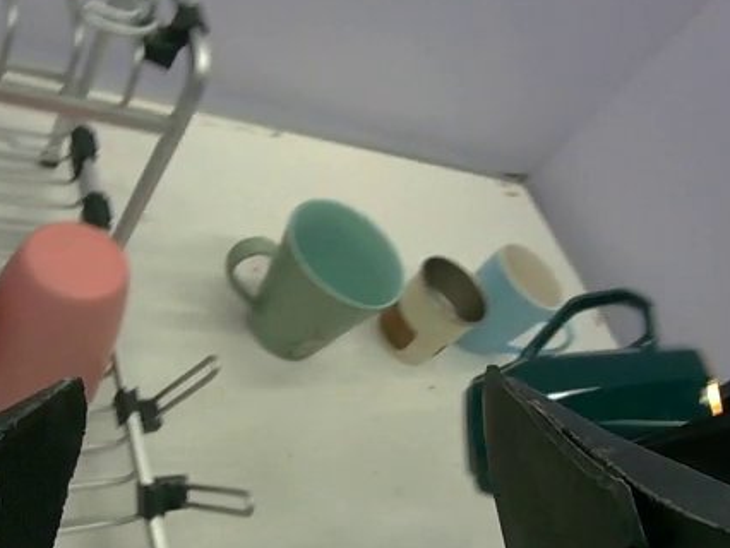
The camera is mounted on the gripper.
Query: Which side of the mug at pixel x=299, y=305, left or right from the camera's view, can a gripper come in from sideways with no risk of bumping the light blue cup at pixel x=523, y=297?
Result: left
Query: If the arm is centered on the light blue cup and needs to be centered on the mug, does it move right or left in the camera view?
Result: left
